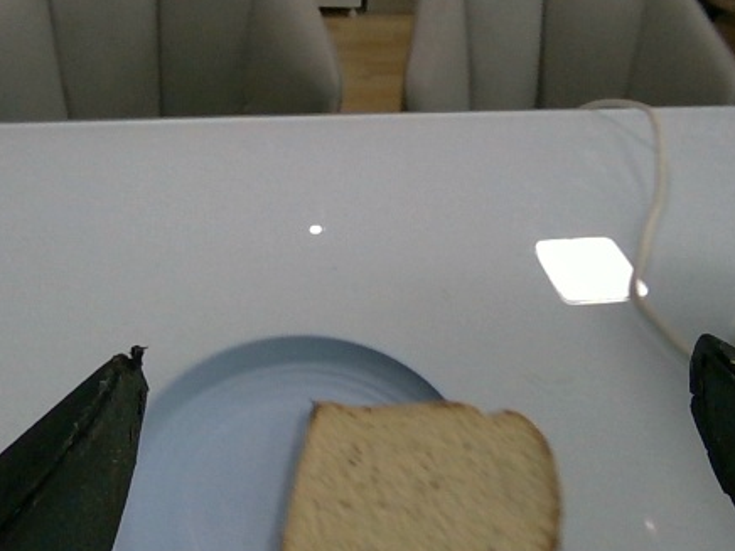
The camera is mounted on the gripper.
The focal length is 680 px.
sideways offset the bread at column 422, row 496 vs gripper
(Unit: metres)
right 0.033
Depth estimate for the bread at column 422, row 496, please. (Unit: metres) Leave out the unit.
0.335
Which direction and how far sideways to align the fingertips with the plate at column 223, row 432 in metres?
left 0.076
